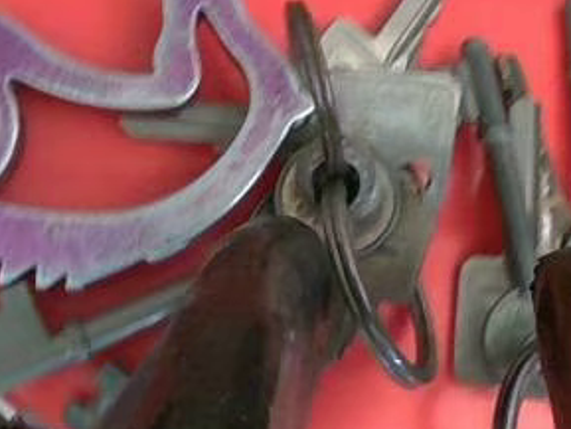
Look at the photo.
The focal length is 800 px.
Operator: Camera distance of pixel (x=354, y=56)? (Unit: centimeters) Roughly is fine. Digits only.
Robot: 13
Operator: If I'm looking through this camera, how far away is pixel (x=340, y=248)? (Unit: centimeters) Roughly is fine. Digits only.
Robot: 11
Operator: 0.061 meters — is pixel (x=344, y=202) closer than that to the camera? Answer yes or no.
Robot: No
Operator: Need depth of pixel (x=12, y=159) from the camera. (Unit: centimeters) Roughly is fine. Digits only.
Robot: 12
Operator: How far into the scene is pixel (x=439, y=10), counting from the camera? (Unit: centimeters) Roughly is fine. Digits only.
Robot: 14
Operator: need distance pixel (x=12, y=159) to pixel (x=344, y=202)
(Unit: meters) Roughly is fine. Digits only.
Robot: 0.05
